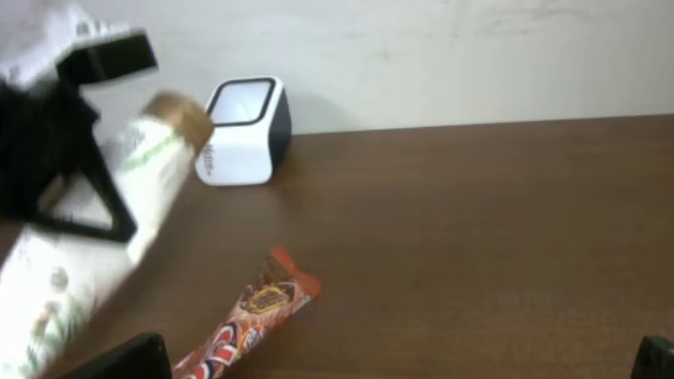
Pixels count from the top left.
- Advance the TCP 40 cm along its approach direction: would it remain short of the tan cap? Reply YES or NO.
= NO
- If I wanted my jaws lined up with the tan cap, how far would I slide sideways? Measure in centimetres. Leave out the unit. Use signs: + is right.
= -15.3
